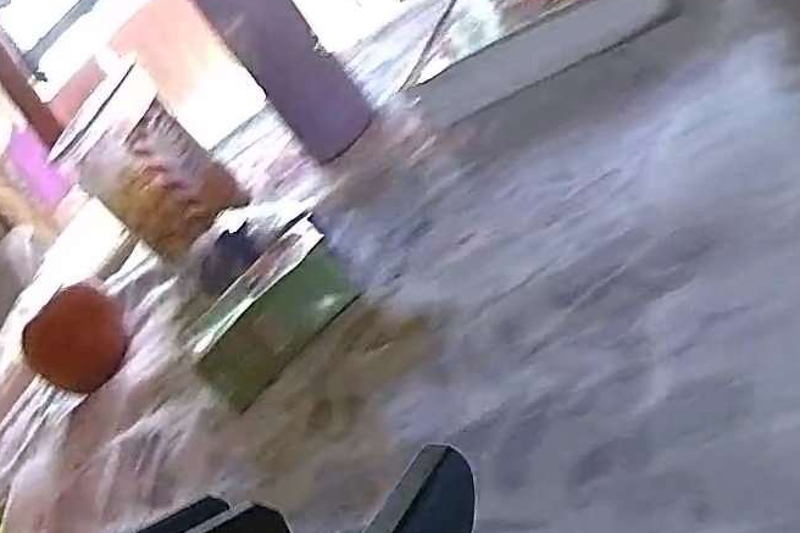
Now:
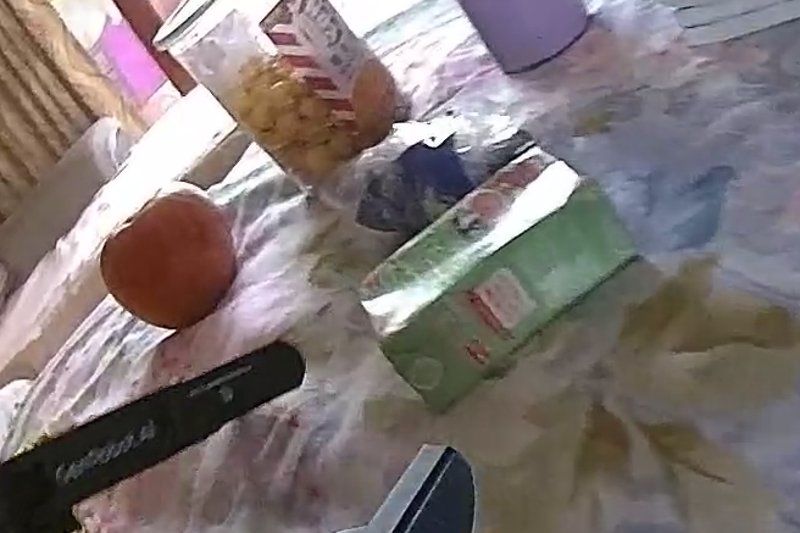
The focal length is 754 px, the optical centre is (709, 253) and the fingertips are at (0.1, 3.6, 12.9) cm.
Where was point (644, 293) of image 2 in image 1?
[355, 317]
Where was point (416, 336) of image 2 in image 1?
[215, 361]
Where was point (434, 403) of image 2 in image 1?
[237, 407]
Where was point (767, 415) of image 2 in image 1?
[400, 383]
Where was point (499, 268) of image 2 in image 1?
[266, 309]
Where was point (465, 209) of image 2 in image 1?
[252, 271]
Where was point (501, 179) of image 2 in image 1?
[277, 247]
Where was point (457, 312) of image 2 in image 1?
[243, 343]
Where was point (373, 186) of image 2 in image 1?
[204, 263]
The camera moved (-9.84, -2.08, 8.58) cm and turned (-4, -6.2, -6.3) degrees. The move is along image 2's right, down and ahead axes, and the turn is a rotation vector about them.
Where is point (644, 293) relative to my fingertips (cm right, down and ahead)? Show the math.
Same point in image 1: (355, 317)
Lens distortion: too large to triangulate
Depth by eye ~ 22.4 cm
Right of the camera = (x - centre x) * depth / focal length = (644 - 709) * 22.4 / 754 = -1.9 cm
Down from the camera = (y - centre y) * depth / focal length = (293 - 253) * 22.4 / 754 = 1.2 cm
Offset = (right, down, depth) - fingertips = (-1.9, 1.2, 22.4) - (0.1, 3.6, 12.9) = (-2.0, -2.4, 9.5) cm
Would the fingertips close on that exact spot? no
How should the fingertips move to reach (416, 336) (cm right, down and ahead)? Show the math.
Same point in image 1: (215, 361)
Lens distortion: too large to triangulate
Depth by eye ~ 21.2 cm
Right of the camera ~ -8.8 cm
Down from the camera ~ 2.5 cm
Offset = (right, down, depth) - fingertips = (-8.8, 2.5, 21.2) - (0.1, 3.6, 12.9) = (-8.9, -1.1, 8.3) cm
Would the fingertips close on that exact spot? no
